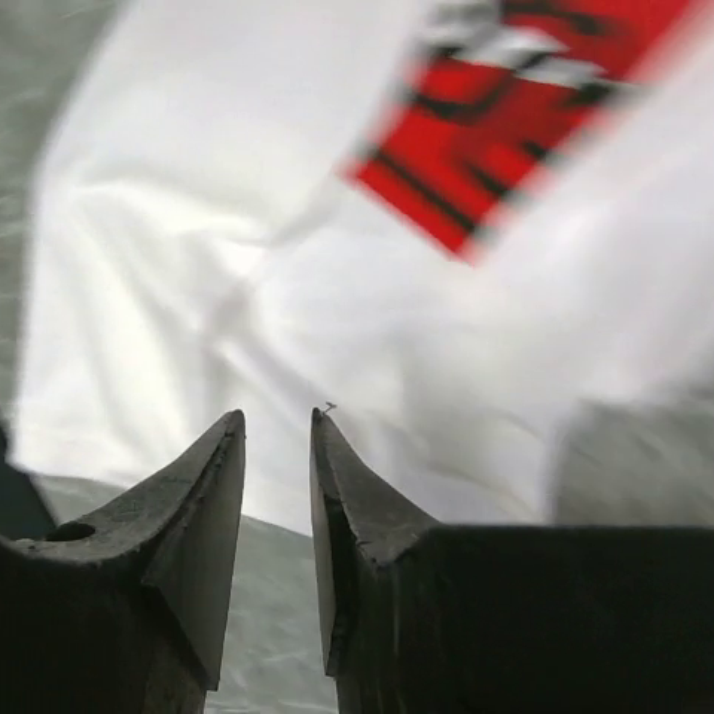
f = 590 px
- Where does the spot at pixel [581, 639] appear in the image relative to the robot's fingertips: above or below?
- Below.
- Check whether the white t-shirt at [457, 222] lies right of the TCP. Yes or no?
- Yes.
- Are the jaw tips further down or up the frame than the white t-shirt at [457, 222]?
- Down.
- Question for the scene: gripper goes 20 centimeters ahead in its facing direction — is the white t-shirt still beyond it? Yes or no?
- No.
